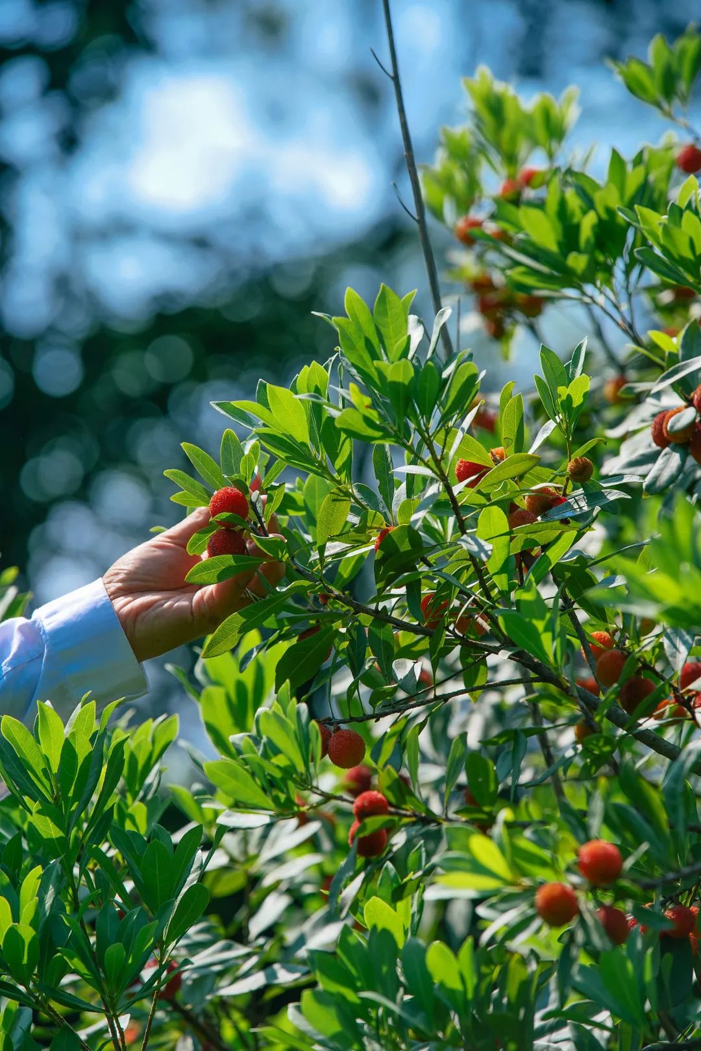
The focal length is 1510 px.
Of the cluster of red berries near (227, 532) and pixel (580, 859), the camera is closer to pixel (580, 859).
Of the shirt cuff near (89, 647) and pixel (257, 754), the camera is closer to pixel (257, 754).
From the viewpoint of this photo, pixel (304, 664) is 113.0 cm away.
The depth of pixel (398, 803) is 118.7 cm.
